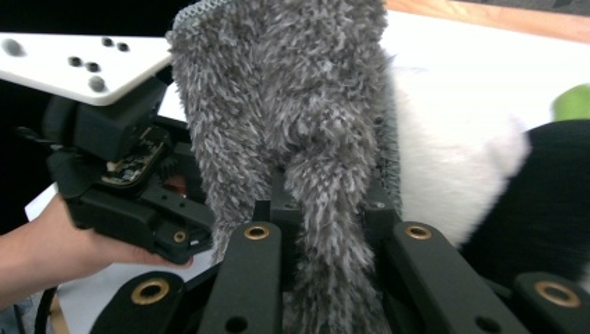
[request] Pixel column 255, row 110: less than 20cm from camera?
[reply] yes
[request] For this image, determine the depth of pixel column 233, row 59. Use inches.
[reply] 3.5
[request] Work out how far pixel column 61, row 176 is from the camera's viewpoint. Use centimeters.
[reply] 14.8
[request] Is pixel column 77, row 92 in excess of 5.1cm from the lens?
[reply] yes
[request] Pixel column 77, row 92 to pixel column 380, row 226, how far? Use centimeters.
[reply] 12.2
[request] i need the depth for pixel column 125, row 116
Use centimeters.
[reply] 13.1
